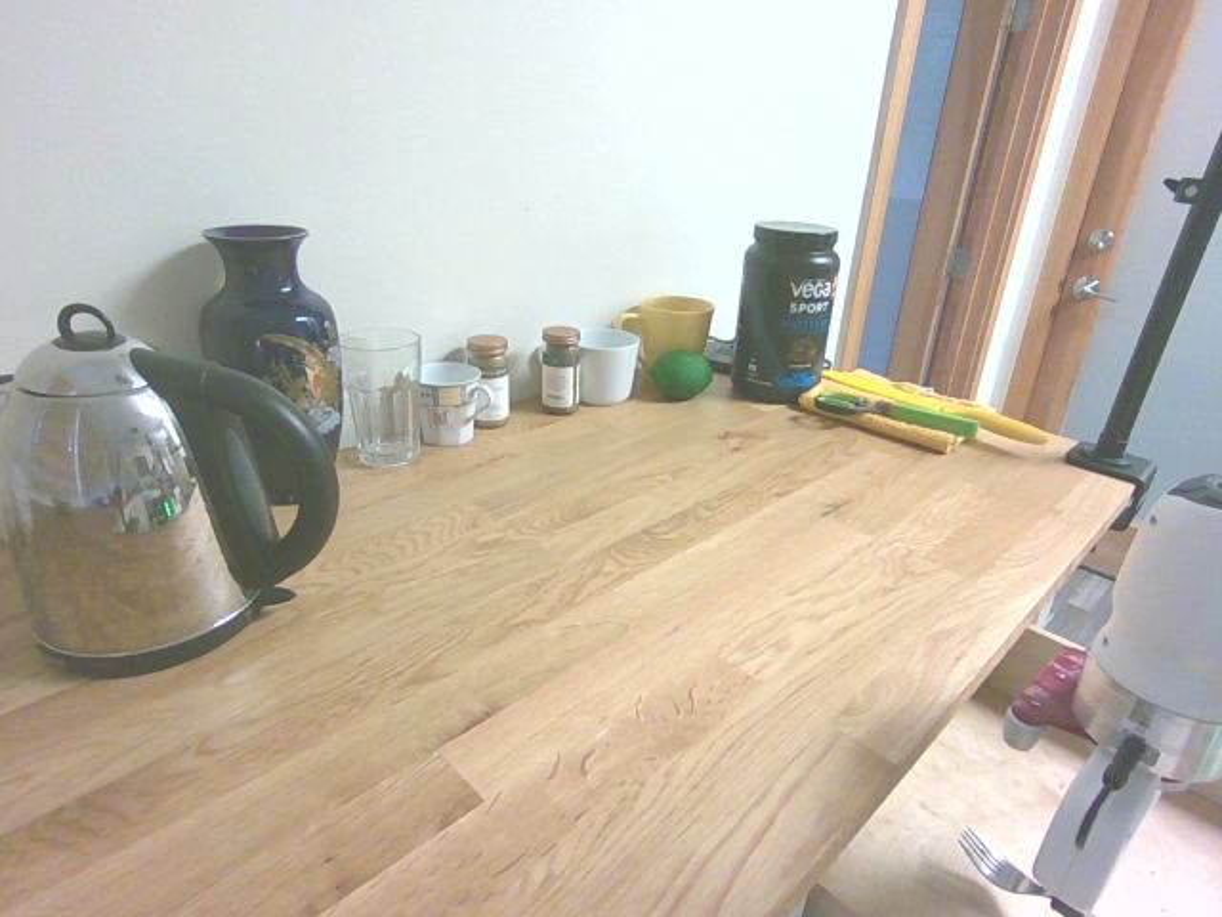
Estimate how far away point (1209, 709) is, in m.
0.416
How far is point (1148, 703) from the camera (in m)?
0.435
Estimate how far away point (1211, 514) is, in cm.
39.5
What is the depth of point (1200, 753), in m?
0.426
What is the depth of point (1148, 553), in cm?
42.4
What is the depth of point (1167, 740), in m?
0.430
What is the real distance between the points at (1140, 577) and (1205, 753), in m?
0.106
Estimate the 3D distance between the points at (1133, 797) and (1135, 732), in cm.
3.6
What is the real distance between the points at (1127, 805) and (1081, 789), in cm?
2.3
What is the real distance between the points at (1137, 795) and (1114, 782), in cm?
3.0
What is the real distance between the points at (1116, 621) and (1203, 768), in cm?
9.1
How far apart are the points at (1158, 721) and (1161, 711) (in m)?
0.006
